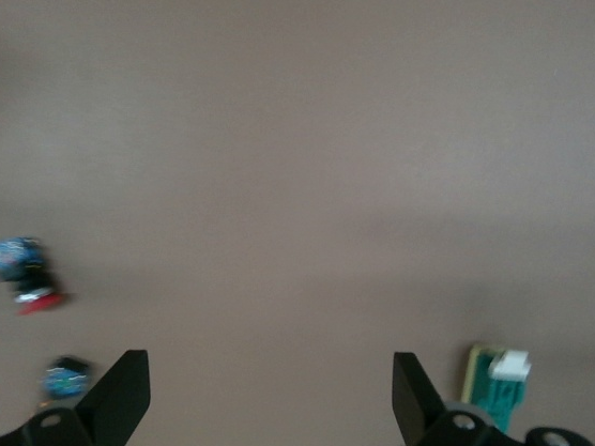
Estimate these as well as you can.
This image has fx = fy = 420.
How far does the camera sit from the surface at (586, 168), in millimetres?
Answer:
About 484 mm from the camera.
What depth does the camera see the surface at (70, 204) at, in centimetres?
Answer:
About 44.0 cm from the camera.
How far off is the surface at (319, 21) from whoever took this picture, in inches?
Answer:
The camera is 17.4 in from the surface at (319, 21).
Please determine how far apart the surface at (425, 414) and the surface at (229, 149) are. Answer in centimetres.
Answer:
Looks like 37.4 cm.
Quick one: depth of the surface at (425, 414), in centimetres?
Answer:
Close to 11.5 cm.
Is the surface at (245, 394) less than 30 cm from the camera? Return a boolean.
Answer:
false
